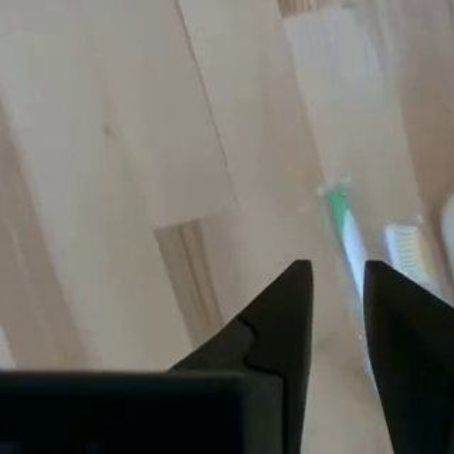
Prompt: How far sideways must you move the gripper to be aligned with the green-handled toothbrush near column 341, row 220?
Response: Right 1 centimeter.

Prompt: How far must the jaws travel forward to reach the level of the green-handled toothbrush near column 341, row 220?
Response: 12 centimeters.

